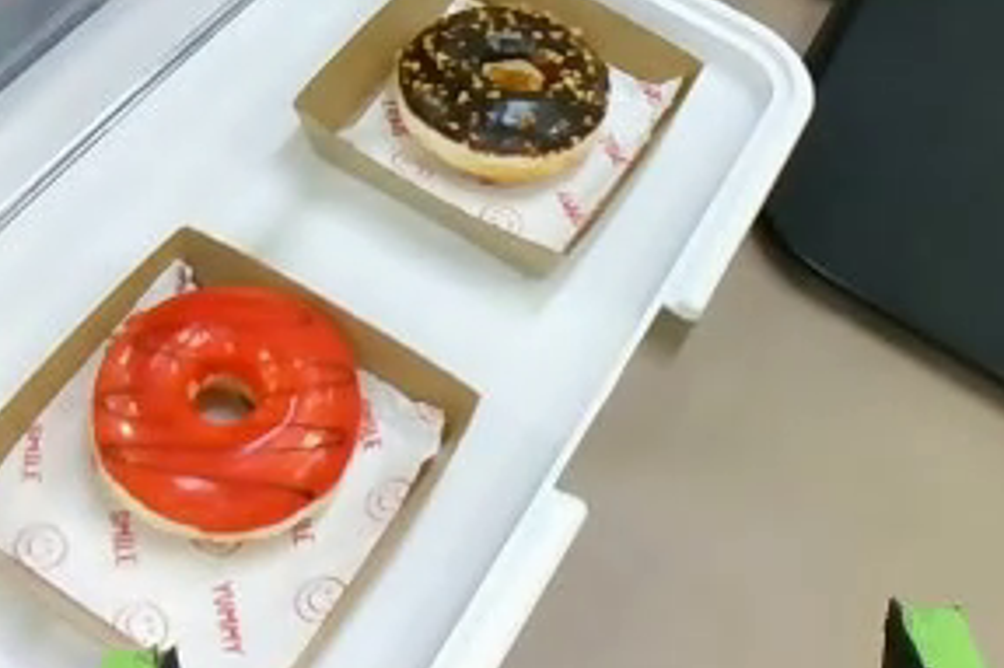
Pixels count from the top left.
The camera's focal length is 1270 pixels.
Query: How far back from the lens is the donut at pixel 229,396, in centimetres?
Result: Around 43.8 centimetres
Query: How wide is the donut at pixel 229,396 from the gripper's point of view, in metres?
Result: Around 0.091 metres
